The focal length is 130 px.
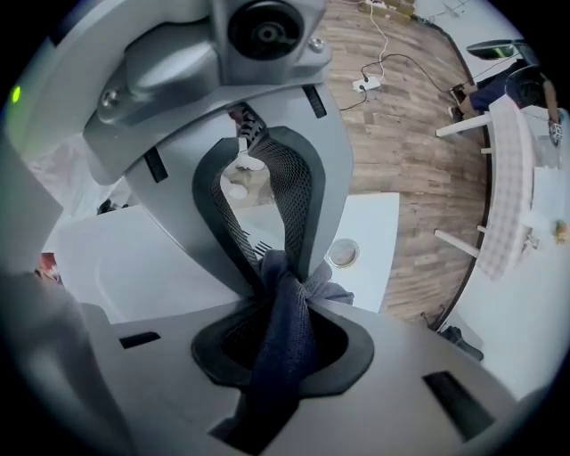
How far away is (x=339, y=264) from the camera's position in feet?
0.886

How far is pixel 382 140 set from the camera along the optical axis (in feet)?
2.491

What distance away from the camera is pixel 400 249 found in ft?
3.295

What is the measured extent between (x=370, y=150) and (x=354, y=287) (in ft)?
3.275

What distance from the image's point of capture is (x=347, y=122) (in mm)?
762

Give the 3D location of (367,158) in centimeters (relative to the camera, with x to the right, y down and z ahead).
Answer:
(59.9, -53.1, 82.6)

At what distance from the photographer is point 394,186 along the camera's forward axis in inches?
33.71

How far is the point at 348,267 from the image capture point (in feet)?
0.874

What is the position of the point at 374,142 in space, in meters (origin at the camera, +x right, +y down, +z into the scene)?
(0.654, -0.645, 0.779)

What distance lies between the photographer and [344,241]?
25.5cm

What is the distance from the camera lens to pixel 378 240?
246mm

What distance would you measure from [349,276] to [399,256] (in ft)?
3.921

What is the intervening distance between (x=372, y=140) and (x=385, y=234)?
3.153 feet

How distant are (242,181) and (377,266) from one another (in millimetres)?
1106

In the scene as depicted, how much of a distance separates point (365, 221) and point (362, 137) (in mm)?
942

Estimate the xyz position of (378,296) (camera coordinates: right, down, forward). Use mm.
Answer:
(236, 167, 284)

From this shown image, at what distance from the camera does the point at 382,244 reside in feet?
0.809
